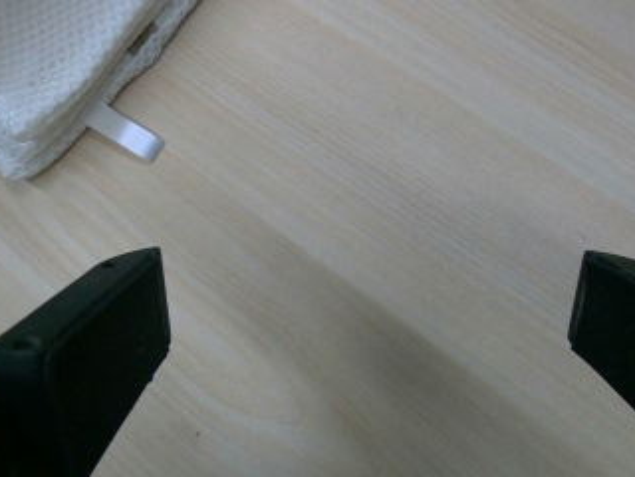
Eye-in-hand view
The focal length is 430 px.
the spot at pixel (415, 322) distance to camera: 150 millimetres.
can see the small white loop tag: Yes.
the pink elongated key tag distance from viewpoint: Not in view.
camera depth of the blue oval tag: Blue oval tag not visible.
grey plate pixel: Can't see any grey plate.
